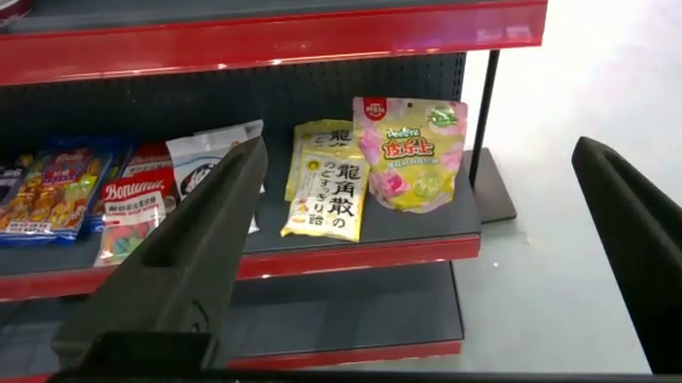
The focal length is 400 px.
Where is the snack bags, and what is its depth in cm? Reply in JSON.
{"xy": [328, 183], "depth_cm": 71.5}
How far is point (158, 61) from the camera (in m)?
0.338
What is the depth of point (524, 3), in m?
0.340
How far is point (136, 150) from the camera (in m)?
0.801
